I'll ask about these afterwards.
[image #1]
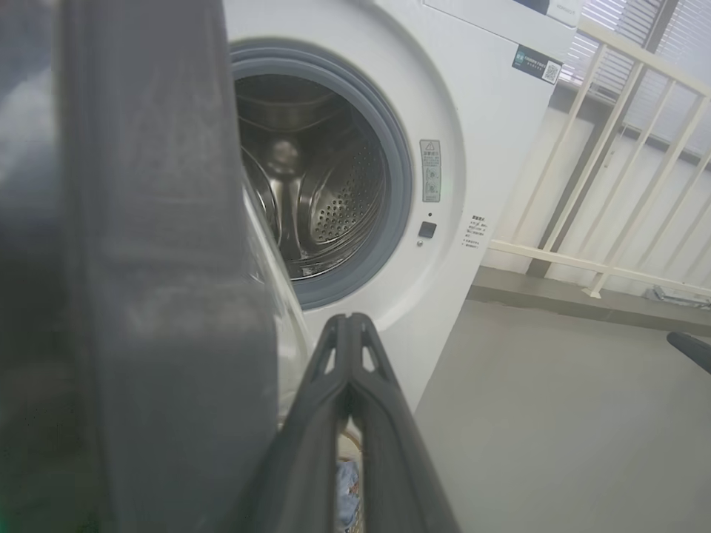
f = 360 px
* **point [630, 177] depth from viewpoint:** 150.2cm.
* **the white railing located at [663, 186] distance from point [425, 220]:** 158.0cm.
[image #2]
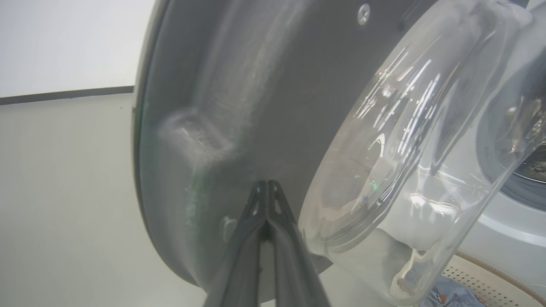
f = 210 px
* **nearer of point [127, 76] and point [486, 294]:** Point [486, 294].
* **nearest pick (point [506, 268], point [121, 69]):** Point [506, 268].
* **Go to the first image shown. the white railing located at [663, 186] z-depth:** 151.6cm.
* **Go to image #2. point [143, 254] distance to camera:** 58.4cm.
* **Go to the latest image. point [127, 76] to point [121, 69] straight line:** 4.9cm.
